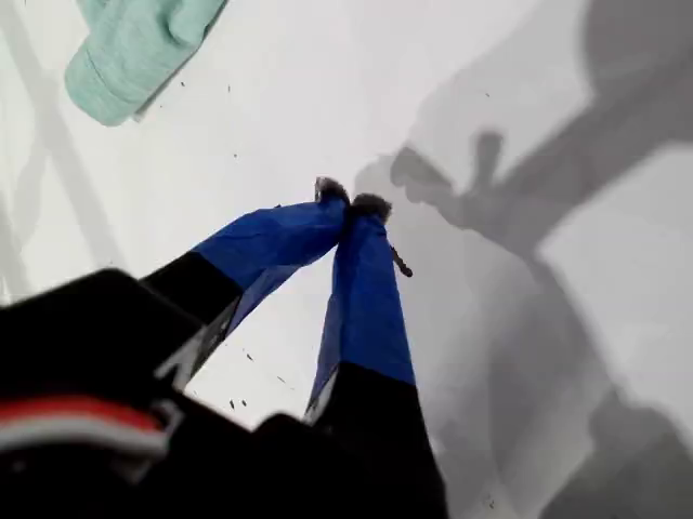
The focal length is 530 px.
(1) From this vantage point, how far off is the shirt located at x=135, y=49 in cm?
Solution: ~23.5 centimetres
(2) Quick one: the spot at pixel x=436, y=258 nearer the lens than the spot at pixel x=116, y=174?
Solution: yes
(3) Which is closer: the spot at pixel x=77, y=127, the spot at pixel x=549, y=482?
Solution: the spot at pixel x=549, y=482
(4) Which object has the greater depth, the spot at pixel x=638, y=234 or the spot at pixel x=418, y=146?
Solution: the spot at pixel x=418, y=146
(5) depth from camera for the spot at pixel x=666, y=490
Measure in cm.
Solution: ~13.4 centimetres
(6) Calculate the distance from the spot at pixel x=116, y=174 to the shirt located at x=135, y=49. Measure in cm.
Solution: ~8.3 centimetres
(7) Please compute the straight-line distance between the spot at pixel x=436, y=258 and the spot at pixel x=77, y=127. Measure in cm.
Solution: ~25.3 centimetres
